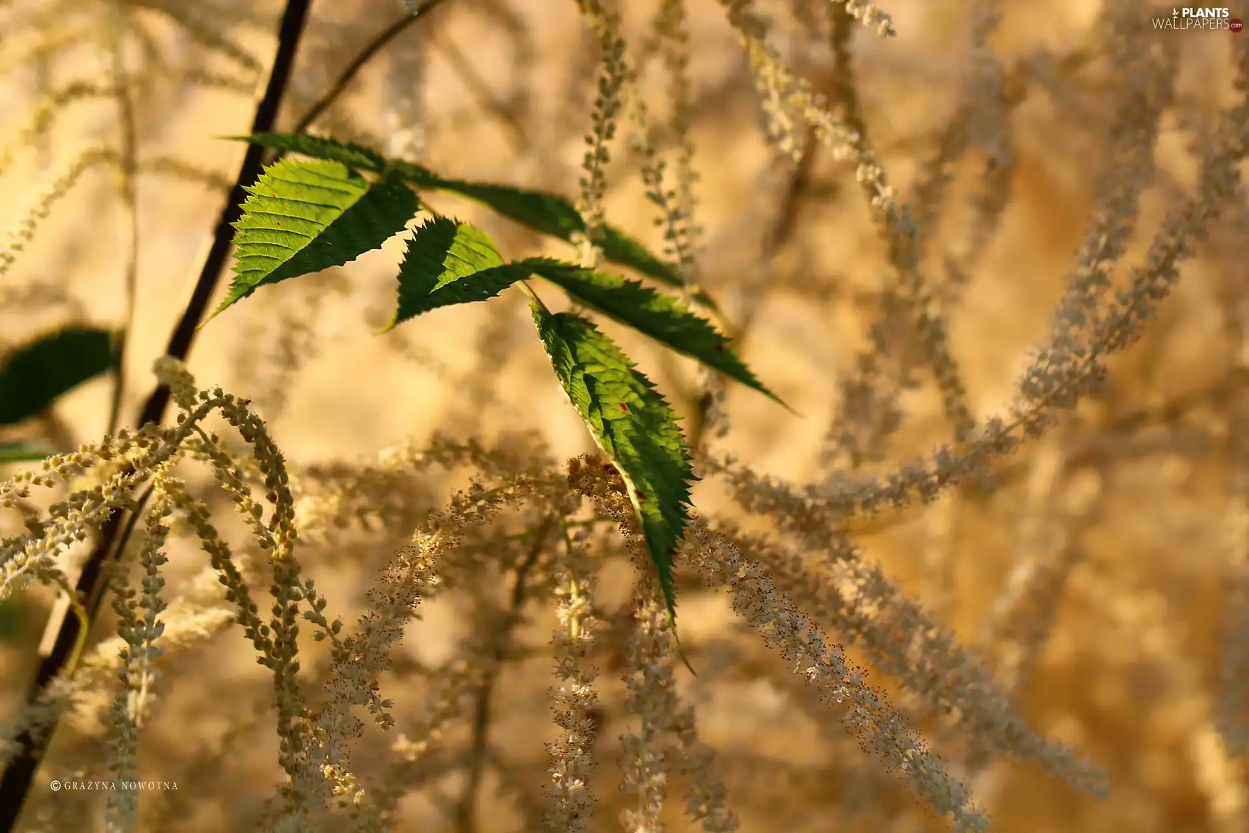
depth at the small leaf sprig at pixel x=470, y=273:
346mm.
